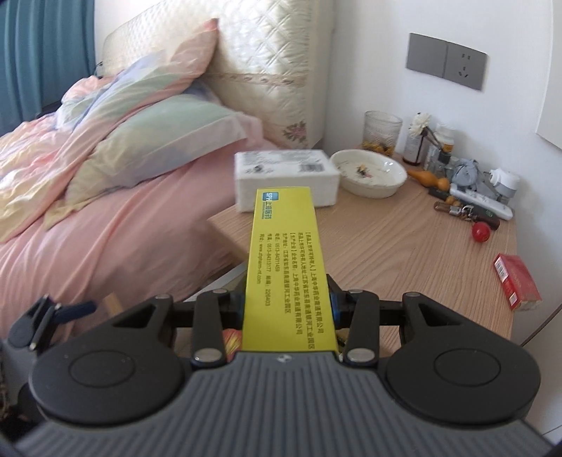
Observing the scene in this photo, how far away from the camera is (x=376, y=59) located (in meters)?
0.489

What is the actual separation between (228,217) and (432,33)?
1.767 ft

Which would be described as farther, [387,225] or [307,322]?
[387,225]

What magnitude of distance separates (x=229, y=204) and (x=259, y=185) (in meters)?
0.166

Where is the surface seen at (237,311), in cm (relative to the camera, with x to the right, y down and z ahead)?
(-1.9, 3.7, 9.8)

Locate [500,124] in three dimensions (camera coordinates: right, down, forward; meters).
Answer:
(0.436, -0.190, 0.371)

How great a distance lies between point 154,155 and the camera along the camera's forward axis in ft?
1.361

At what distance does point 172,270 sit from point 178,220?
86 mm

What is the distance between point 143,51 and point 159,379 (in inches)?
49.90

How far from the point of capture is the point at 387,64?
0.480 m

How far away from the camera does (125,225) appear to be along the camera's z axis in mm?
359

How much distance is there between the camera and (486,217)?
343mm

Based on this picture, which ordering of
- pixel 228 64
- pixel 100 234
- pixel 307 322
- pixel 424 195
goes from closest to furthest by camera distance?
1. pixel 307 322
2. pixel 100 234
3. pixel 424 195
4. pixel 228 64

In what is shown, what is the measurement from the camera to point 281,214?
146mm

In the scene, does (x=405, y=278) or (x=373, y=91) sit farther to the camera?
(x=373, y=91)

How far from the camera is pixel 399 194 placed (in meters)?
0.411

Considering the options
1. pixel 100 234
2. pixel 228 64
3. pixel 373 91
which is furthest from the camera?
pixel 228 64

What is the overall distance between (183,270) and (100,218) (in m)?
0.172

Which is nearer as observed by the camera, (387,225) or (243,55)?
(387,225)

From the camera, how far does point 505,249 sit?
0.303 metres

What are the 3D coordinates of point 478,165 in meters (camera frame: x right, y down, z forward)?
(0.381, -0.103, 0.406)

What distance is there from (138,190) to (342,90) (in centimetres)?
51.5

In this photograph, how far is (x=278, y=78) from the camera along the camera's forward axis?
528 mm
